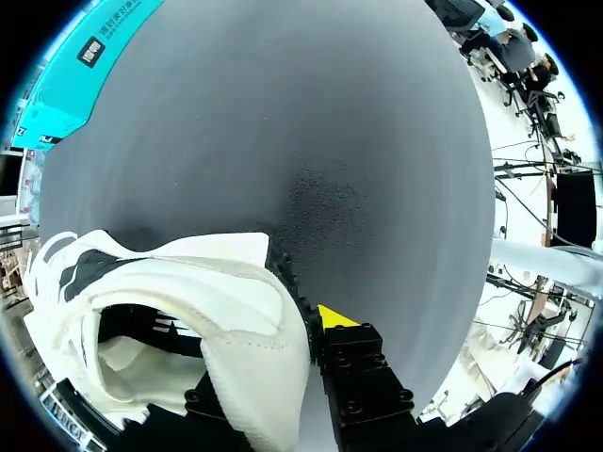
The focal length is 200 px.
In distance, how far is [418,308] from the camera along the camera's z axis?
0.673 ft

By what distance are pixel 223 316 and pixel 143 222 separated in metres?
0.19

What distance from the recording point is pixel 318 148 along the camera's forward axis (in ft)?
0.59

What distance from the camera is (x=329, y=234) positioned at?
0.19 m

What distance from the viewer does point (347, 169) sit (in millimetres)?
183

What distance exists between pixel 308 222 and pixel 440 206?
16.1cm

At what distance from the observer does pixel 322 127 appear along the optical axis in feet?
0.58

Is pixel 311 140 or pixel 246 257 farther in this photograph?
pixel 311 140

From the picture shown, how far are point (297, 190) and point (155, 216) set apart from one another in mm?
154

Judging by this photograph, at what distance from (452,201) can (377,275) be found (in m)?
0.14

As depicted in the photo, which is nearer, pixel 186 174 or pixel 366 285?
pixel 186 174

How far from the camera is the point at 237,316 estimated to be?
66 millimetres

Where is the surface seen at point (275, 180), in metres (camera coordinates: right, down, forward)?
(-0.022, -0.047, 0.179)

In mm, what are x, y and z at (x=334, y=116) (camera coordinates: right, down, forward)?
(36, -116, 176)

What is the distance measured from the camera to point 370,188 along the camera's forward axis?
186 millimetres

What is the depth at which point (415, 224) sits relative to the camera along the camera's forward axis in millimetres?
193

